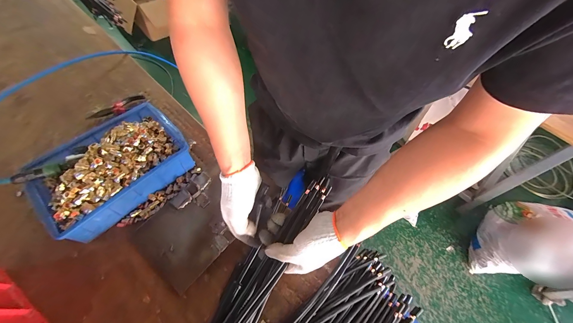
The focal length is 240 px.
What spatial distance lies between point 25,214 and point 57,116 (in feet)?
0.979

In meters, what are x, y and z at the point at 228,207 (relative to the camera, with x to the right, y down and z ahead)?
(-0.096, 0.076, 0.400)

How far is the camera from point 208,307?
465 millimetres

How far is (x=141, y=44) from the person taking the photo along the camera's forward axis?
6.302 ft

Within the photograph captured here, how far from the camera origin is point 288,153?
60.8cm

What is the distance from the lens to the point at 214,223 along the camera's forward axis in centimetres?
54.0

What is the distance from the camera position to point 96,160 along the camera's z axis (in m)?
0.493

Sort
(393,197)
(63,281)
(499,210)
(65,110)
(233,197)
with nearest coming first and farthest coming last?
(393,197)
(233,197)
(63,281)
(65,110)
(499,210)

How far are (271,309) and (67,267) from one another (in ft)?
1.381

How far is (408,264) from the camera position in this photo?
1284 millimetres

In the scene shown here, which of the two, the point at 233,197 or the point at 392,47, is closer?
the point at 392,47

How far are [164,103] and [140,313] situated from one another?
1.781 ft

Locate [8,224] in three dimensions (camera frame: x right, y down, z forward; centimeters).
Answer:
(-61.9, 14.0, 53.8)

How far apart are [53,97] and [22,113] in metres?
0.085

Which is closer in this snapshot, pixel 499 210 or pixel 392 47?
pixel 392 47

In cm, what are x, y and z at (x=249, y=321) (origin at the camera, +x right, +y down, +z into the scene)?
(-6.1, 26.2, 39.6)

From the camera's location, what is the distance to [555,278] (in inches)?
43.56

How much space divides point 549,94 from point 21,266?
86.5 centimetres

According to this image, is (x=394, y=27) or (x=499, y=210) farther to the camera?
(x=499, y=210)

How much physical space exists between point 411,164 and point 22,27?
1373 mm

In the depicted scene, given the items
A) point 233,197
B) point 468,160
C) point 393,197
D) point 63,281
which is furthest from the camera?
point 63,281

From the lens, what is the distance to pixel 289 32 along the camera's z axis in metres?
0.264

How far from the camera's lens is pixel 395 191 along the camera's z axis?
0.352m
